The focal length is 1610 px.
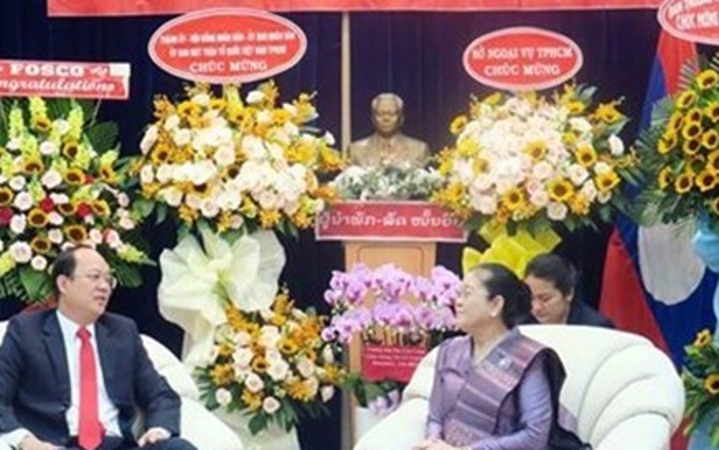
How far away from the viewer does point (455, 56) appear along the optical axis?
22.9 feet

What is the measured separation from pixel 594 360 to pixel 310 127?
2095mm

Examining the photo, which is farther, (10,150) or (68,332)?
(10,150)

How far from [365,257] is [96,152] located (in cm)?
111

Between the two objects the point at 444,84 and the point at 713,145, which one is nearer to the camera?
the point at 713,145

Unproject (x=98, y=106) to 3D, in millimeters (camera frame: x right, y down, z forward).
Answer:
(-1040, -473, 6389)

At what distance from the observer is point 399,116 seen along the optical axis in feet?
21.3

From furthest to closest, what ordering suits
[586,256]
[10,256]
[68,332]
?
[586,256], [10,256], [68,332]

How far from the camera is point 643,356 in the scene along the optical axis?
4847 mm

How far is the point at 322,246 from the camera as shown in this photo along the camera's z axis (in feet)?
22.2

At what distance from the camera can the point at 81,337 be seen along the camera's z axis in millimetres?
4739

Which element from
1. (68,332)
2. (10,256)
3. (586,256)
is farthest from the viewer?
(586,256)

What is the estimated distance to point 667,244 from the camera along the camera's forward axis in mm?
6353

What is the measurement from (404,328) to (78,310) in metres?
1.45

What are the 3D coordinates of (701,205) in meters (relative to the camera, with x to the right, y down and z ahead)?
(1.16, -0.07, 5.51)

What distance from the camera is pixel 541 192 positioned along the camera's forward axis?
578 centimetres

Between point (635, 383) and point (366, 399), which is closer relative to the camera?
point (635, 383)

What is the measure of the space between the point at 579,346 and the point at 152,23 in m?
2.88

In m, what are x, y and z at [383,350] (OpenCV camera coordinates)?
(0.09, 0.46, 5.85)

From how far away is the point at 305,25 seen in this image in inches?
275

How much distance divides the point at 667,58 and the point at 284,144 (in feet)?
5.32

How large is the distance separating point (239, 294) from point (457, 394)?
5.26 feet

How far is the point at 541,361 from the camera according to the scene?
446 cm
